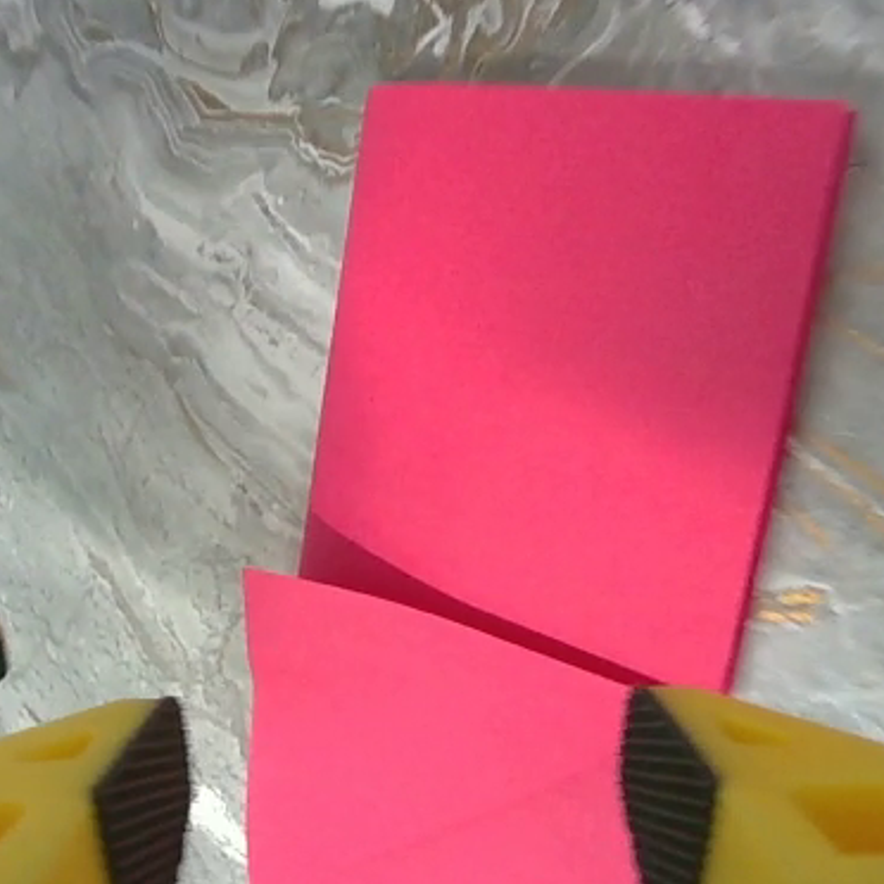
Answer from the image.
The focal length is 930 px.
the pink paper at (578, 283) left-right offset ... Right by 3.2 centimeters
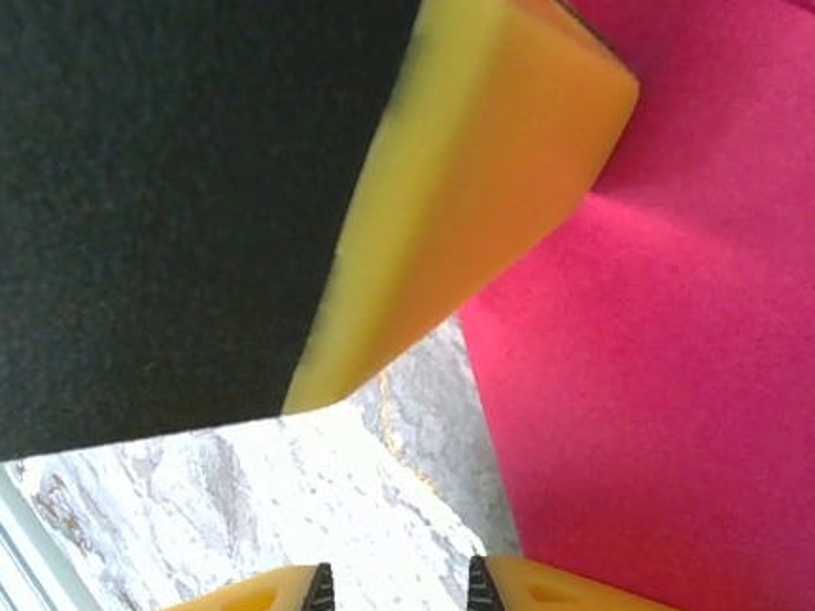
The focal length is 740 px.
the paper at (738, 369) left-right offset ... Right by 3.3 centimeters
